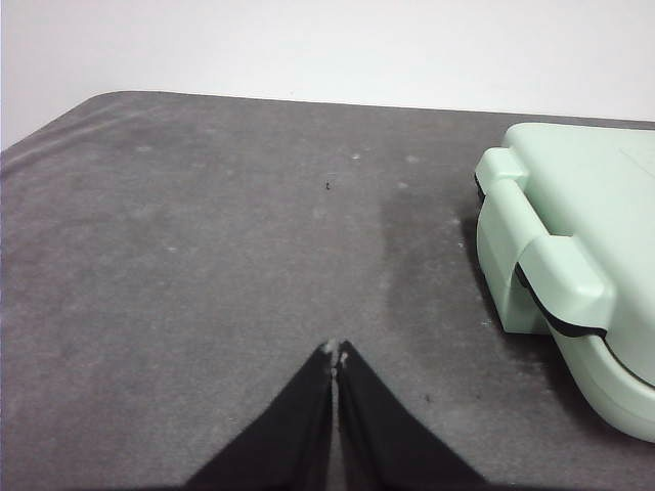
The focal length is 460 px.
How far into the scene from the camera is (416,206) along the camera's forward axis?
43.4 cm

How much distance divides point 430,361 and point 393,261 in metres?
0.102

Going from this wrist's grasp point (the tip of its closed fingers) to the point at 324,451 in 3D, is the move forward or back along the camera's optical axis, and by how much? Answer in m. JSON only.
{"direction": "back", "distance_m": 0.017}

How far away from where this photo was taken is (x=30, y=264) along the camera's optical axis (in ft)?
1.096

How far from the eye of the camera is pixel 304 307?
0.308 metres

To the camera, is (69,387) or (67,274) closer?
(69,387)

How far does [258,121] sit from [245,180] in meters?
0.179

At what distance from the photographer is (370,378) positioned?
97 mm

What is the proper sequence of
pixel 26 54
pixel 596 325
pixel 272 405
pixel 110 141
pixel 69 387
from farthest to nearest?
1. pixel 26 54
2. pixel 110 141
3. pixel 69 387
4. pixel 596 325
5. pixel 272 405

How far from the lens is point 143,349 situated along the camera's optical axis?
271mm

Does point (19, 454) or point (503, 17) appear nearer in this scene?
point (19, 454)

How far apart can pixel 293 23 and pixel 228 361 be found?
525 millimetres

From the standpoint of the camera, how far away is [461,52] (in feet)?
2.133

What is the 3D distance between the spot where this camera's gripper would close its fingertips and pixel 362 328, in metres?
0.173

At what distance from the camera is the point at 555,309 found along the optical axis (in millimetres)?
220

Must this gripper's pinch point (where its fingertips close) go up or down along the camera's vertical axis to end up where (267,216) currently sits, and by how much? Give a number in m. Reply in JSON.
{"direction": "up", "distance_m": 0.056}

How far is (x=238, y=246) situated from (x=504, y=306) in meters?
0.200

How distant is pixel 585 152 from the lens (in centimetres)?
32.5

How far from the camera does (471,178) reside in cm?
49.0

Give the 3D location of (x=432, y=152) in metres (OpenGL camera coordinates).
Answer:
(0.114, 0.110, -0.547)

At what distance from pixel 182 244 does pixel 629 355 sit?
0.298 metres

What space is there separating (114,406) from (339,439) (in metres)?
0.116

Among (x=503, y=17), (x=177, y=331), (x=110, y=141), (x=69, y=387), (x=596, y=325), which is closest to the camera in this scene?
(x=596, y=325)

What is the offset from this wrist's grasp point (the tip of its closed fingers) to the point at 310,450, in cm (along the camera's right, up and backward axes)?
(-0.5, -0.6, 4.1)

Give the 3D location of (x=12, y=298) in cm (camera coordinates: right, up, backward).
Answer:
(-21.0, -3.4, -30.4)

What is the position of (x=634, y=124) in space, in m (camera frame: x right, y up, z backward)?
(0.420, 0.172, -0.657)

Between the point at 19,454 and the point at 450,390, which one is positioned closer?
the point at 19,454
